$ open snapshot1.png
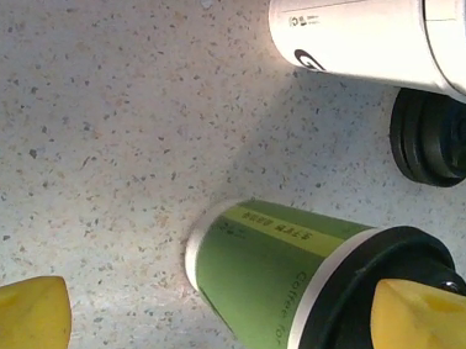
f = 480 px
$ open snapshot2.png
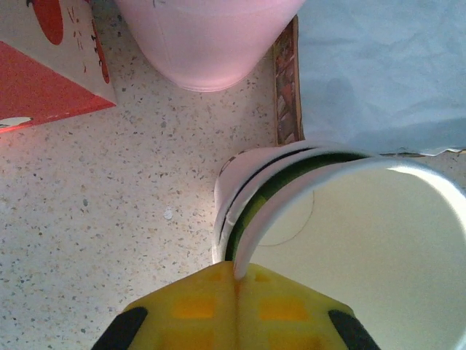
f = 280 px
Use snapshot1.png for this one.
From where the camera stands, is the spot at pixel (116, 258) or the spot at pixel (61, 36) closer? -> the spot at pixel (61, 36)
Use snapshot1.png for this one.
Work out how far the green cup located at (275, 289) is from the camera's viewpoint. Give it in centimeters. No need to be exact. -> about 20 centimeters
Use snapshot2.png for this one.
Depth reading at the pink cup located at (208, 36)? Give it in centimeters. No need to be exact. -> about 11 centimeters
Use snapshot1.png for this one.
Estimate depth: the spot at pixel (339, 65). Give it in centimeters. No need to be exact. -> about 24 centimeters
